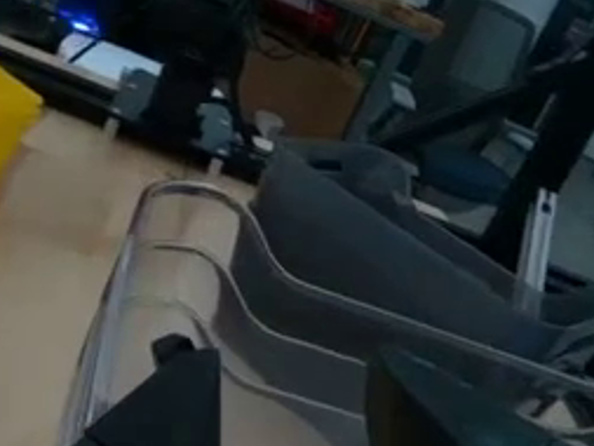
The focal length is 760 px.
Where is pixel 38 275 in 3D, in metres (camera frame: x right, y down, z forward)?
(-0.167, 0.034, 0.478)

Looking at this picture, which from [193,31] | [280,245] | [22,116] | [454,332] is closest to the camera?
[454,332]

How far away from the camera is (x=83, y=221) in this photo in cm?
57.9

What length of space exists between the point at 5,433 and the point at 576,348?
11.51 inches

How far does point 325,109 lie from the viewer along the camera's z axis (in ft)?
9.161

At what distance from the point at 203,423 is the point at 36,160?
60.7 centimetres

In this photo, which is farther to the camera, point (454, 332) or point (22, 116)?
point (22, 116)

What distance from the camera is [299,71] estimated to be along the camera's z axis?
275.4 cm

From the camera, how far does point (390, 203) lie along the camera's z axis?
1.769 feet

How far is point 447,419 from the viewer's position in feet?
0.265

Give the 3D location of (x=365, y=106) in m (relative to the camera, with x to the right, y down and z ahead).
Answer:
(0.239, -0.419, 2.801)

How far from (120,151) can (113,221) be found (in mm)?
169

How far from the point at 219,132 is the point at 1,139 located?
1.001 feet

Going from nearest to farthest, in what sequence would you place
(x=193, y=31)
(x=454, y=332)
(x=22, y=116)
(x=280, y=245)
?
(x=454, y=332) < (x=280, y=245) < (x=22, y=116) < (x=193, y=31)

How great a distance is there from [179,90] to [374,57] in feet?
7.065

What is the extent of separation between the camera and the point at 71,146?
2.334 ft

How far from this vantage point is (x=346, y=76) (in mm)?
2771

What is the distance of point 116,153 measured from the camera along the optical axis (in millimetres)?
744

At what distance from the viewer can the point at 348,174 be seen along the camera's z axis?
0.539 metres

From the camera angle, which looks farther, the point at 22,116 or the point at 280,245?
the point at 22,116

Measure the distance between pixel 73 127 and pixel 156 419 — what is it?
0.729 m

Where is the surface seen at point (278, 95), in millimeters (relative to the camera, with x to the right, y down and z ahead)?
(-74, -460, 2767)
